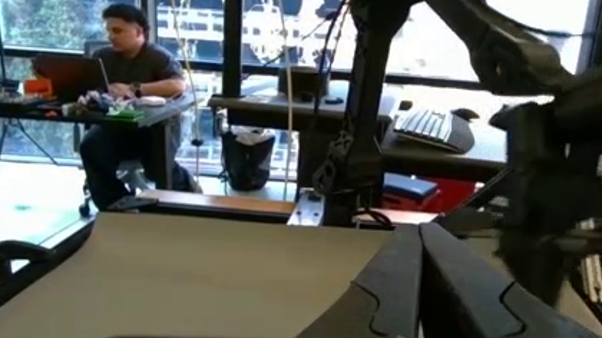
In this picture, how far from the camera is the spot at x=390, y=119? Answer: About 1.26 m.
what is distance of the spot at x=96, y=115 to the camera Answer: About 2.00 m.
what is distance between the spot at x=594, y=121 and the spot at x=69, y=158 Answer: About 3.63 m.
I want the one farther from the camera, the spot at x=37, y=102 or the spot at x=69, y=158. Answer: The spot at x=69, y=158.
